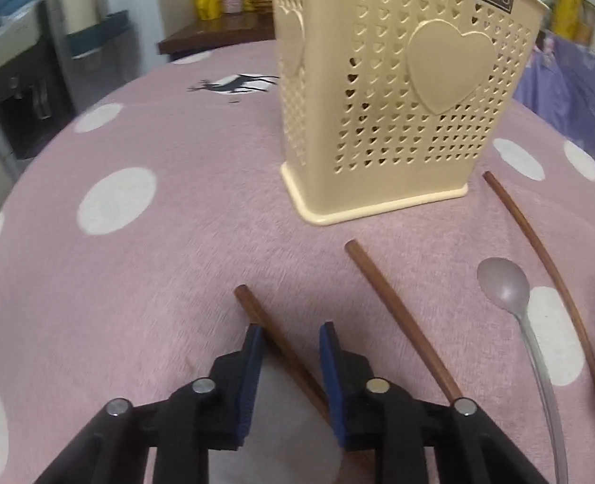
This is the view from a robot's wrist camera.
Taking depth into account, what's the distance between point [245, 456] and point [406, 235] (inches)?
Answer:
5.7 inches
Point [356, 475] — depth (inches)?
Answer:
3.5 inches
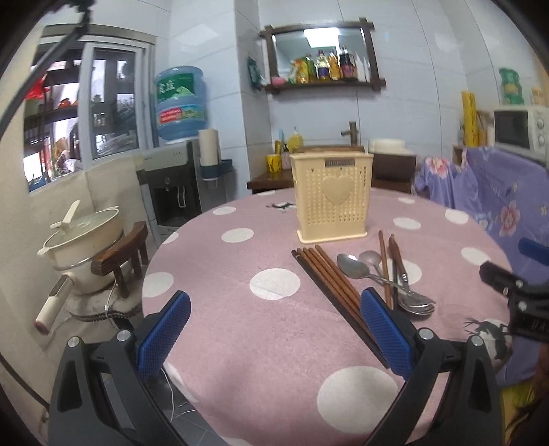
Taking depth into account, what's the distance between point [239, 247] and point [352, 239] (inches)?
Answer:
8.4 inches
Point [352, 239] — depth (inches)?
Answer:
14.9 inches
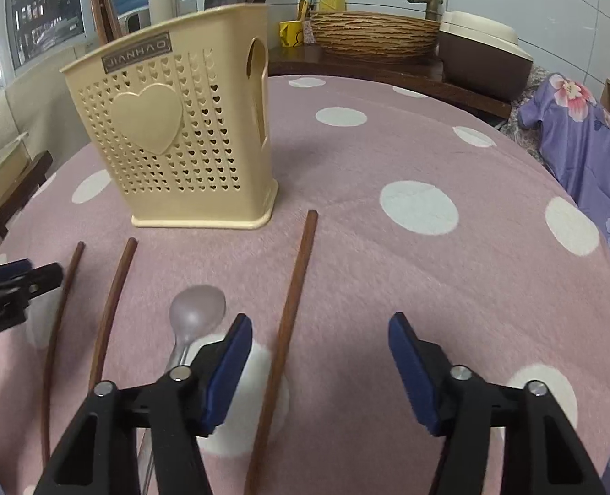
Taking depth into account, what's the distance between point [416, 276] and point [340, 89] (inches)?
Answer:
15.6 inches
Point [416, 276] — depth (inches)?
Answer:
6.9 inches
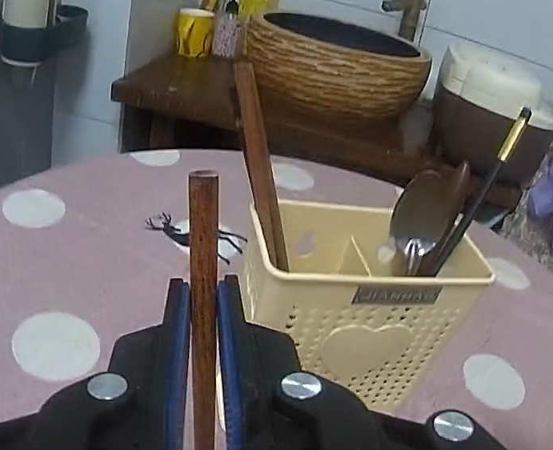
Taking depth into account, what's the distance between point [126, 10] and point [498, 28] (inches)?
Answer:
36.3 inches
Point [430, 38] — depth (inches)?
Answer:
45.7 inches
